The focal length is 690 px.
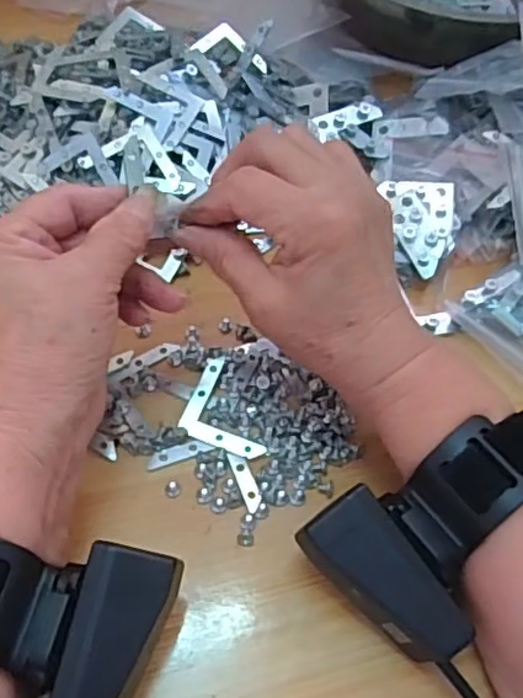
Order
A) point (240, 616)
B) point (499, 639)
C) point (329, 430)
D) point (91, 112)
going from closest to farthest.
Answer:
1. point (499, 639)
2. point (240, 616)
3. point (329, 430)
4. point (91, 112)

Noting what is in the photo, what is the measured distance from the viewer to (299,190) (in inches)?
10.36

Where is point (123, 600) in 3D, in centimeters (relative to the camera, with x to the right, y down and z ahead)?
(-4.8, 8.7, 23.9)

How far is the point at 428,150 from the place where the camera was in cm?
42.2

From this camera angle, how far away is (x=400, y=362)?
271mm

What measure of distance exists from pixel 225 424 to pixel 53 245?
0.113m

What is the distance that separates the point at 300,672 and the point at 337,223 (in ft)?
0.574

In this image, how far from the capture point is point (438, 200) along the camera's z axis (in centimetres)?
39.6

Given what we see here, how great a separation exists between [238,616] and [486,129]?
12.48 inches

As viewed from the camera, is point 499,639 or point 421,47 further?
point 421,47

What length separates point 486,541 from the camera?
255 millimetres

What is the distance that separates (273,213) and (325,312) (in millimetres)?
43

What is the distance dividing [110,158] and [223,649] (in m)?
0.264

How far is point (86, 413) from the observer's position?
26.1 cm

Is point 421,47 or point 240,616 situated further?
point 421,47

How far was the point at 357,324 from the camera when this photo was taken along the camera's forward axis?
26.9 centimetres

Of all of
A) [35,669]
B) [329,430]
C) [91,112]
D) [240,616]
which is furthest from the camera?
[91,112]

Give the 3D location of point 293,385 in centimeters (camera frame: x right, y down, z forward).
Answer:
(1.6, 1.8, 33.9)

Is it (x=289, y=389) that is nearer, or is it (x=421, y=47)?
(x=289, y=389)

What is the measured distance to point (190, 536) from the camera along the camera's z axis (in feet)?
0.979

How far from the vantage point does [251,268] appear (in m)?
0.281

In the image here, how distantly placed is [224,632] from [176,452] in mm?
81

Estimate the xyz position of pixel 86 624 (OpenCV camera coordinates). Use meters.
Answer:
(-0.059, 0.093, 0.233)
